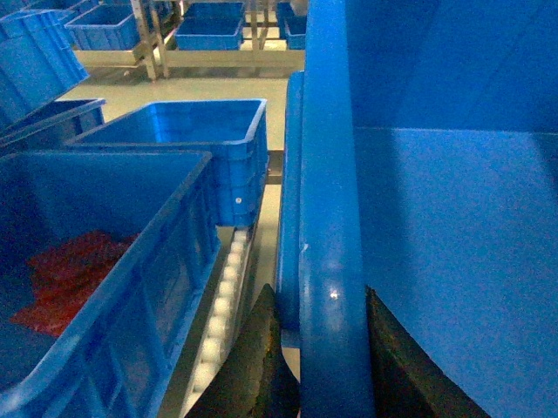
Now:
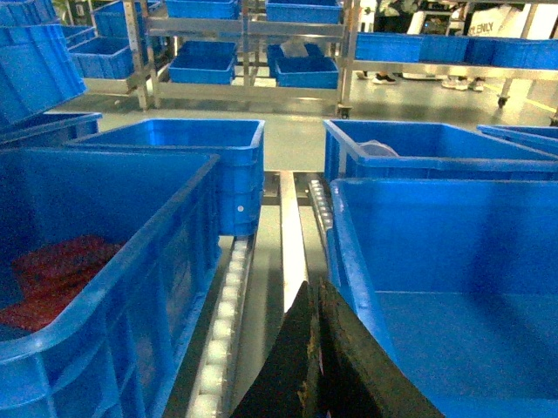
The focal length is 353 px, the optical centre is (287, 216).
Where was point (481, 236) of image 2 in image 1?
hidden
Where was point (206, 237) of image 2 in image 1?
[201, 234]
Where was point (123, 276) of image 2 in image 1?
[102, 311]
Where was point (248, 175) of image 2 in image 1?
[244, 168]
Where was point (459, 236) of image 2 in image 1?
hidden
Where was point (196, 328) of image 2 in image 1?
[195, 324]
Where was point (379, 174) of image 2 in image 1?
hidden
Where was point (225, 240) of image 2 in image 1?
[224, 231]
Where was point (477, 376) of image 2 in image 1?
hidden
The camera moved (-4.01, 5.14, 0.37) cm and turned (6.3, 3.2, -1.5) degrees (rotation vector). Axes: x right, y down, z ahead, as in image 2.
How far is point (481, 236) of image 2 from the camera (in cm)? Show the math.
Same point in image 1: hidden, so can't triangulate
Depth by eye ~ 44.4 cm
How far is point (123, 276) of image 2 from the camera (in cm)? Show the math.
Same point in image 1: (102, 311)
Lens distortion: small
Without the rotation = (102, 311) rotated by (-6.3, -3.2, 1.5) degrees = (65, 352)
Disparity in y = 352 - 276 = 76 px
Pixels from centre = 352 - 216 = 136 px
Depth = (focal length * move down - pixels from centre * move ahead) / disparity = (353 * 5.14 - 136 * 0.37) / 76 = (1814.42 - 50.32) / 76 = 1764.1 / 76 = 23.2 cm
